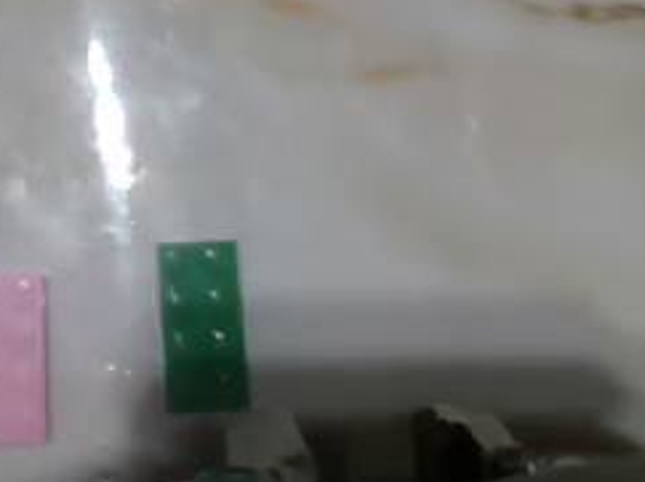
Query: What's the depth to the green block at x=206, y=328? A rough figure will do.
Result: 0.23 m
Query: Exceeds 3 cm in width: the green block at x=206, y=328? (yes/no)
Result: no
